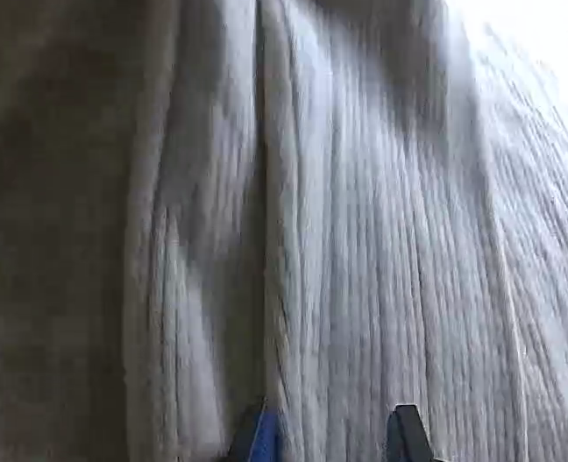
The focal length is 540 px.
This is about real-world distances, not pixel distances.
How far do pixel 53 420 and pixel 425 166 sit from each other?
14.1cm

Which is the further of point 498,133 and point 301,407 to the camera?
point 498,133

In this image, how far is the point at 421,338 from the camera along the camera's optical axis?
5.86 inches

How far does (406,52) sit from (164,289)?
0.131m

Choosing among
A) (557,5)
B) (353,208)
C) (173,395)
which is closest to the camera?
(173,395)

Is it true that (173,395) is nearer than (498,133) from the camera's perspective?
Yes

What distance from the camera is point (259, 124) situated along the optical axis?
164 mm

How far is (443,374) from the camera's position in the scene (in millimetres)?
145

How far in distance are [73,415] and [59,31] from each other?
0.144m

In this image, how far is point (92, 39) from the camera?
18.8cm

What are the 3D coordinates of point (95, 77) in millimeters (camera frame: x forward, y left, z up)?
(178, 67, 55)

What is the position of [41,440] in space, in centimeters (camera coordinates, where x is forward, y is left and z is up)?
(11.5, 6.0, -4.9)

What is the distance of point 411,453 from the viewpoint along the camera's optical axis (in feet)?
0.319

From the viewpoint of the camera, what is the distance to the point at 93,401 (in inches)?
4.86

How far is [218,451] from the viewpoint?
12.0 cm

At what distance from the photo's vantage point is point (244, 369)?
0.438ft

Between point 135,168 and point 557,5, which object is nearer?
point 135,168

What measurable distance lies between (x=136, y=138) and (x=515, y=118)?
155 millimetres

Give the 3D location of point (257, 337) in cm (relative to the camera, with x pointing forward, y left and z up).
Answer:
(13.8, 0.7, -2.7)

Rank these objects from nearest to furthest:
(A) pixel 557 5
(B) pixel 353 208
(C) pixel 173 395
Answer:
(C) pixel 173 395 → (B) pixel 353 208 → (A) pixel 557 5

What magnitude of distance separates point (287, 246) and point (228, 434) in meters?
0.053

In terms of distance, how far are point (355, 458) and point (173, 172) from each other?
0.301 feet

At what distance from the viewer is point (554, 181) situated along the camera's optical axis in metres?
0.198
